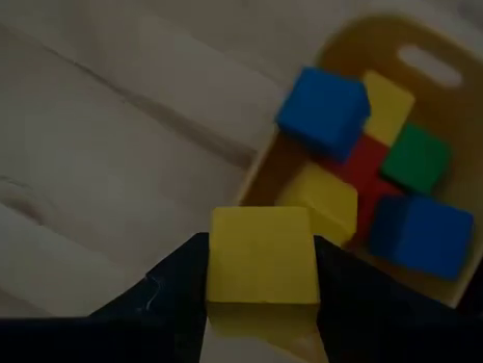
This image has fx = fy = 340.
<question>When a scanner sweeps this picture from top to bottom, does it reach the yellow cube seen at column 262, row 281 later than the blue block seen at column 324, row 112?</question>
<answer>yes</answer>
<question>Would the yellow cube seen at column 262, row 281 need a longer hook than the blue block seen at column 324, row 112 to pull it in to the camera?</question>
<answer>no</answer>
